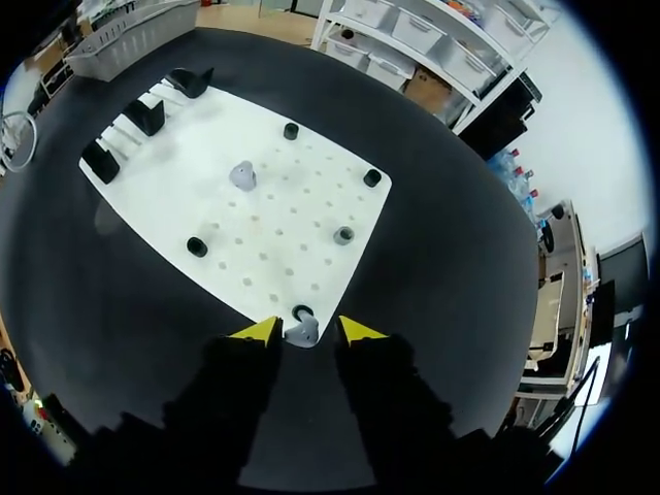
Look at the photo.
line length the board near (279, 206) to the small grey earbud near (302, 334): 0.09 metres
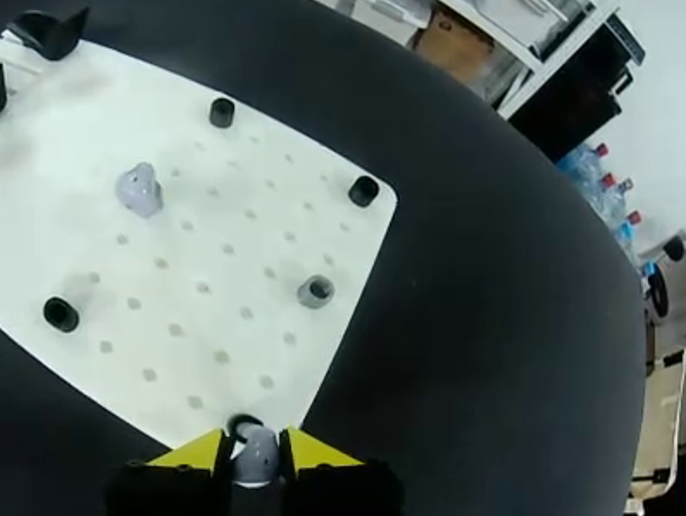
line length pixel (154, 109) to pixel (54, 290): 0.10 metres
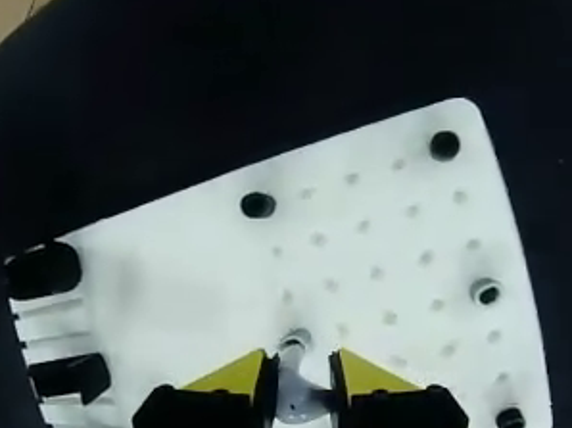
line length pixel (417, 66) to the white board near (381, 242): 0.08 metres
